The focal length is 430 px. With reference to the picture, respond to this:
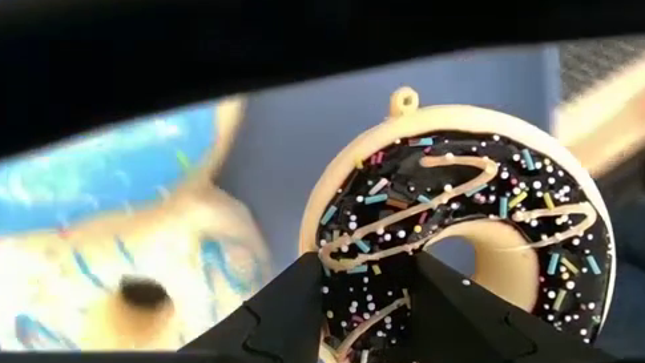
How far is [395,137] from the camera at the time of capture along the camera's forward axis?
0.316 feet

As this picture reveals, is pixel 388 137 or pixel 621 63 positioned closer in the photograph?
pixel 388 137

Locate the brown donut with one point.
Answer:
(459, 254)

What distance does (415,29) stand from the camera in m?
0.144

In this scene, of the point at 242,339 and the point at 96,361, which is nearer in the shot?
the point at 96,361

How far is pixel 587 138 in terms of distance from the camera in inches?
6.92

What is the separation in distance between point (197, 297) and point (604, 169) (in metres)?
0.172

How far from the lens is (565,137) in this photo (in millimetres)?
173

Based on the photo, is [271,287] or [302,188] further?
[302,188]

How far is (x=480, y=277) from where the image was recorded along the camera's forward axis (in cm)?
11.2

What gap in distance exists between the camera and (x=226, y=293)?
12.7 centimetres

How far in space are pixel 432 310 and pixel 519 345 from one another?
0.080ft

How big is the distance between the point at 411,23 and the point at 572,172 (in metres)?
0.073

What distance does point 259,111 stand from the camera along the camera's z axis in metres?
0.146

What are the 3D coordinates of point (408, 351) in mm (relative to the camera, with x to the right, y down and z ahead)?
(20, 40, 99)

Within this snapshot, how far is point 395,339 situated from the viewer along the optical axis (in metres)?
0.098

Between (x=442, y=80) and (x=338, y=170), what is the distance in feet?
0.242

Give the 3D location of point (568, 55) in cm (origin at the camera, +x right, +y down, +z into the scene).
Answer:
(9.2, -4.7, 16.0)
